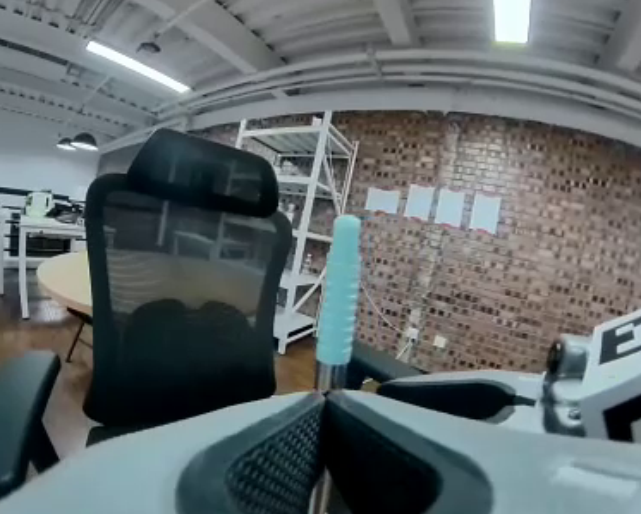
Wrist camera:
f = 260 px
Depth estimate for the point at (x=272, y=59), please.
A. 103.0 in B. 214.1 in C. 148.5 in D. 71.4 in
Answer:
A
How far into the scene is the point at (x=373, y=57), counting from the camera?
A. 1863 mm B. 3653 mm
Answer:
A
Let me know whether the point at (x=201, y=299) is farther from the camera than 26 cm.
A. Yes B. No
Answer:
A
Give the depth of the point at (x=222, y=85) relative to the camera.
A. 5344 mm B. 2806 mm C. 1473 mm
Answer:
B
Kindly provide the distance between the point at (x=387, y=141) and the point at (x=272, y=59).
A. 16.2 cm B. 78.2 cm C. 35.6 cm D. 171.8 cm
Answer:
D
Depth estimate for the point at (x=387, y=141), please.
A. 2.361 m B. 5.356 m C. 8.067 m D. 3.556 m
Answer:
A
